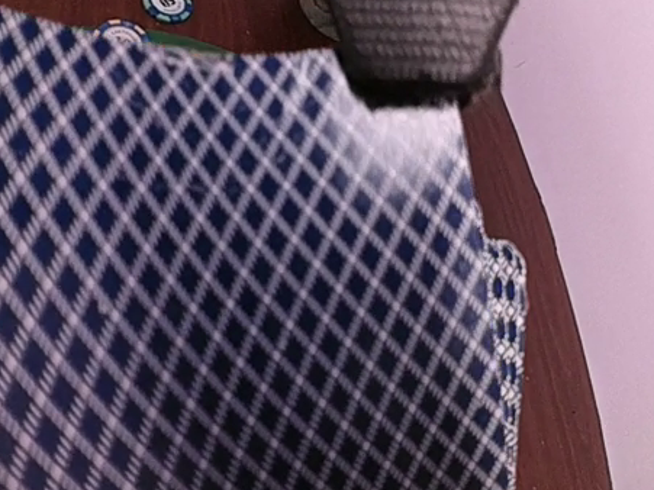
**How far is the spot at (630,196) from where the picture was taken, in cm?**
48.7

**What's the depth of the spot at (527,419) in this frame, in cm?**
42.2

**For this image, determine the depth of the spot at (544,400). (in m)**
0.449

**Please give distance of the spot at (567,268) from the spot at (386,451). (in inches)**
22.4

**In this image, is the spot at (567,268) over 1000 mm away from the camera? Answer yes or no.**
No.

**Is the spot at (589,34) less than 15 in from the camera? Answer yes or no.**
No.

